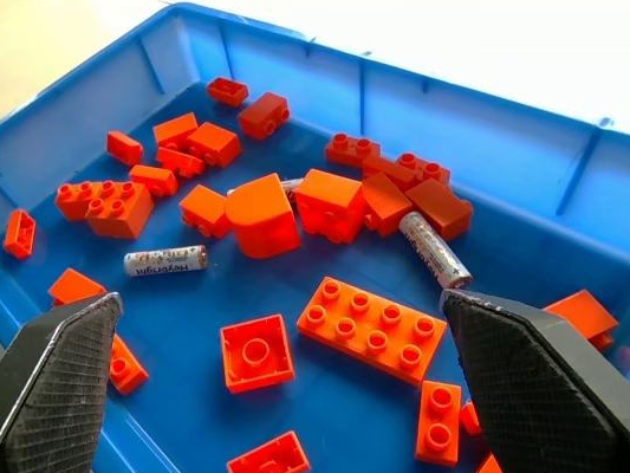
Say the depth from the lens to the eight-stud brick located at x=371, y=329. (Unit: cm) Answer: 20.1 centimeters
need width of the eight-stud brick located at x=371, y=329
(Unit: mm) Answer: 29 millimeters
